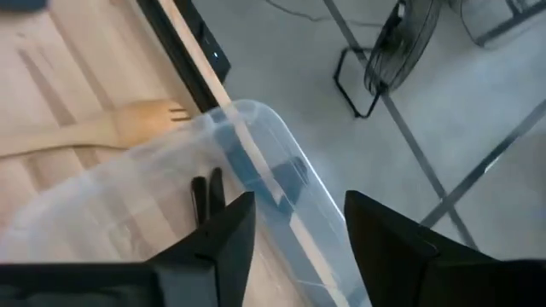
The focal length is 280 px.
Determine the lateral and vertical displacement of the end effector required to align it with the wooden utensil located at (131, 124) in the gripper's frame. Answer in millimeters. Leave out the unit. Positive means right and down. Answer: -175, 22
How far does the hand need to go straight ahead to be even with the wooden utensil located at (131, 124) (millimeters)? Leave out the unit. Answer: 203
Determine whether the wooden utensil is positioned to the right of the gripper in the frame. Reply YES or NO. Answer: NO
